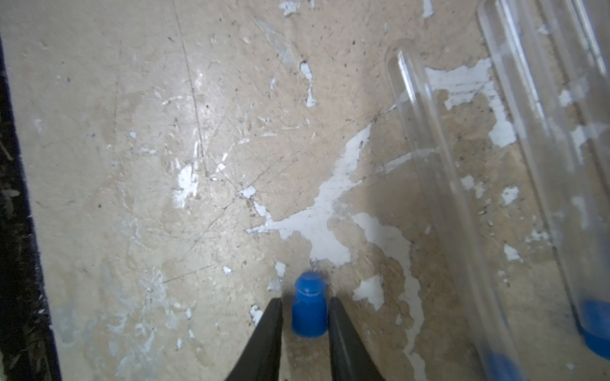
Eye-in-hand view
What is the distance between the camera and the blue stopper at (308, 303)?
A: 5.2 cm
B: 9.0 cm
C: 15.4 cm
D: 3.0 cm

B

